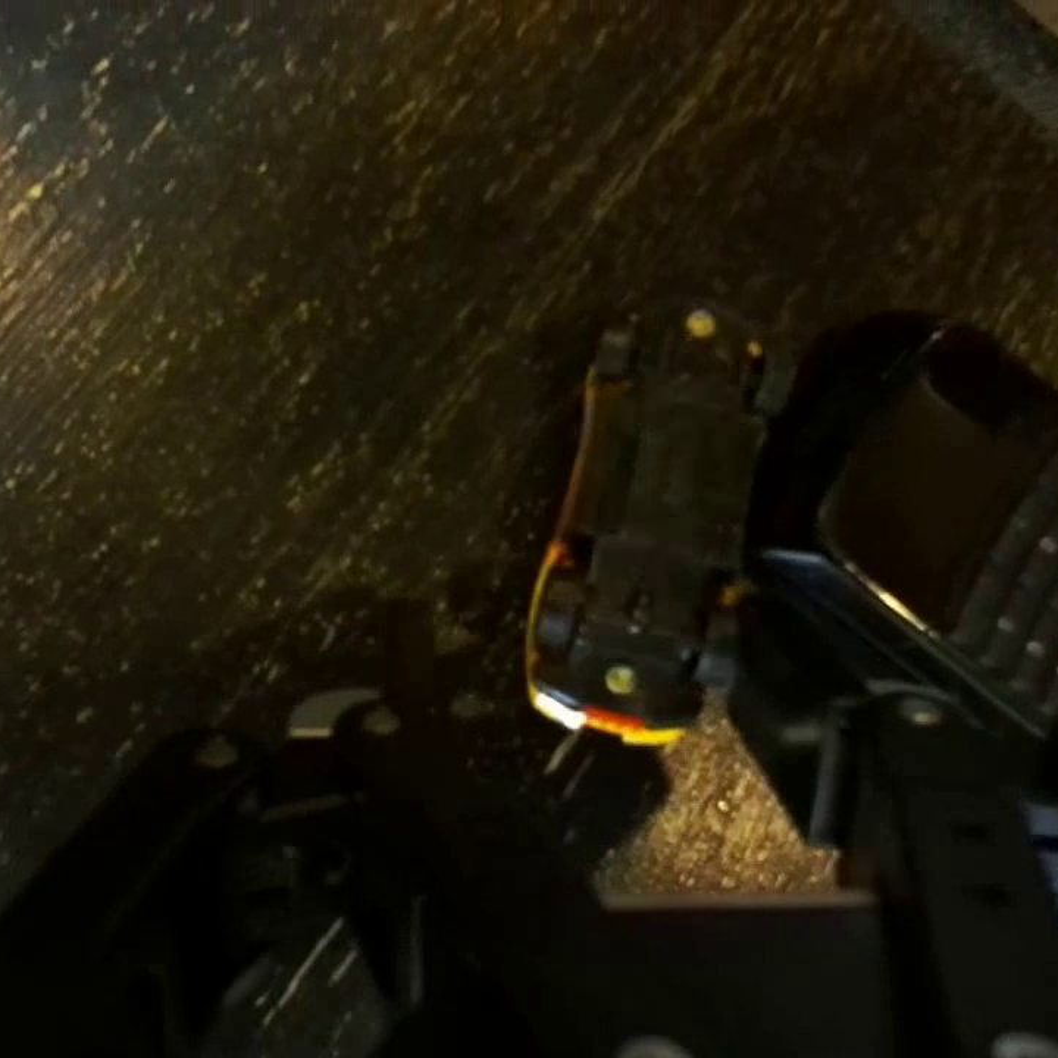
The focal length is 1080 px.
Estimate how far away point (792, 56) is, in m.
0.202
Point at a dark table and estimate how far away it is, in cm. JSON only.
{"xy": [33, 443], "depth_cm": 16.9}
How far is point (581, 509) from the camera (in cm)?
17.1
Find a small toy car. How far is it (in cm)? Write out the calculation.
Position in the image: (660, 516)
Edge pixels: (597, 730), (697, 309)
Span in the image = √((697 - 597)² + (730 - 309)²) = 433 px
Real span ≈ 7.1 cm
Distance = focal length × real span / span in the image = 1080 × 7.1 / 433 = 17.7 cm
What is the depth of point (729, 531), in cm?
17.1
